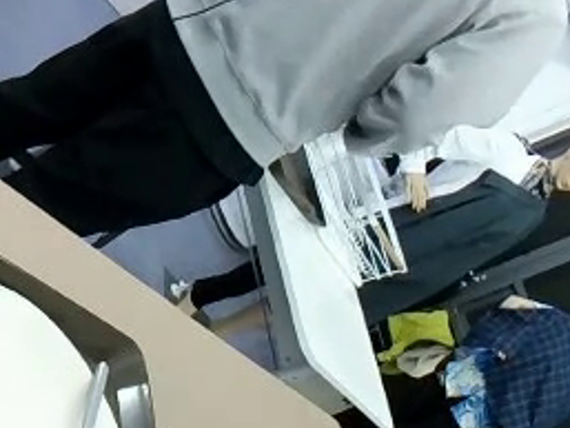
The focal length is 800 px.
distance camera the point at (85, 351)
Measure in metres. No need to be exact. 0.6m
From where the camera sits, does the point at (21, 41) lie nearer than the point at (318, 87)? Nope
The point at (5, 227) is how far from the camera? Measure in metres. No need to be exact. 0.6m
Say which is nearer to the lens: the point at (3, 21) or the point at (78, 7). The point at (3, 21)
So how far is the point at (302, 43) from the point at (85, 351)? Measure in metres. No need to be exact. 0.7m
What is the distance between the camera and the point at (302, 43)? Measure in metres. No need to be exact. 1.2m
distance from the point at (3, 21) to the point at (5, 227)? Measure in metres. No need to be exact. 2.2m
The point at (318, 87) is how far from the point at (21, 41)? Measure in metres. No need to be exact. 1.7m
